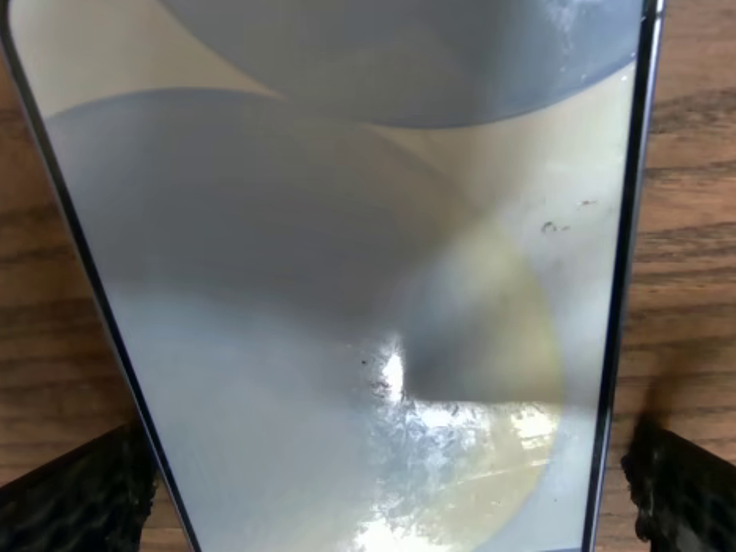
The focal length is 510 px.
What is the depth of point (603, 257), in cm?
6.9
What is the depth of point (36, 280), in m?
0.079
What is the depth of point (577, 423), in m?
0.081
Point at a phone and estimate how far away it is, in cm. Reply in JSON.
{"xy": [343, 153], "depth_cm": 6.4}
